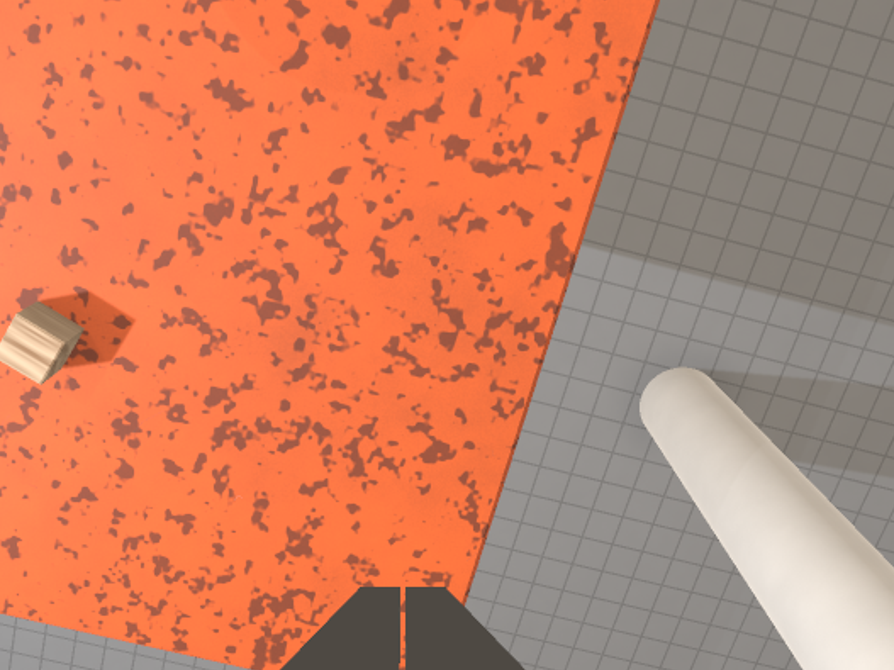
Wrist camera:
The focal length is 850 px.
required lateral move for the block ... left
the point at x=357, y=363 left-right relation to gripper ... left
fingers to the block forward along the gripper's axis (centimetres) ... 15.9
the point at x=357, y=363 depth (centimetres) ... 31.3
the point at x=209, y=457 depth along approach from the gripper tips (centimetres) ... 17.6
